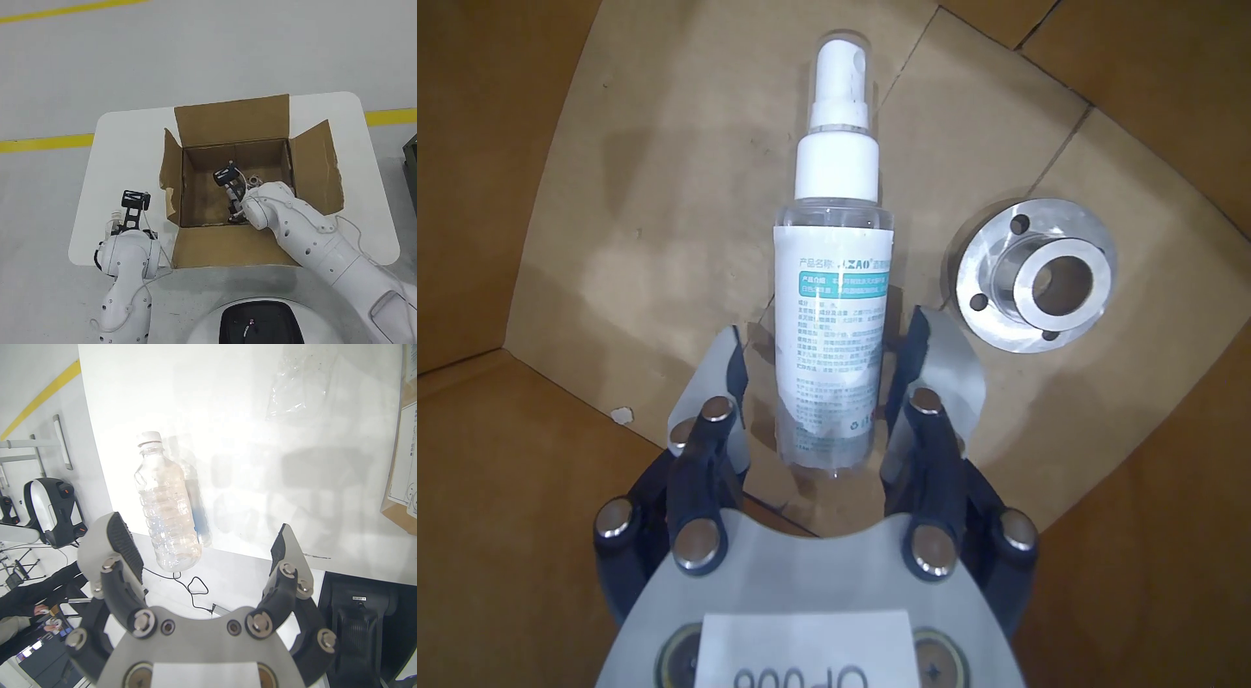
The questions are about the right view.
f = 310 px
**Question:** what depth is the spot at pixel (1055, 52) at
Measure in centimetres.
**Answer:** ~8.8 cm.

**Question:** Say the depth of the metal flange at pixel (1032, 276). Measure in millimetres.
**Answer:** ~96 mm.

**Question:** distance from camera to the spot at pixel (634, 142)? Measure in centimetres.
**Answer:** ~12.0 cm.

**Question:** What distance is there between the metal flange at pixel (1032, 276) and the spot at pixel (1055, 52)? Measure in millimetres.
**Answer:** ~71 mm.

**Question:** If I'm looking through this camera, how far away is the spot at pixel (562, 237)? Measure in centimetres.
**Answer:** ~13.5 cm.

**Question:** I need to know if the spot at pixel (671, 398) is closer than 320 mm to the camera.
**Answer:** Yes.

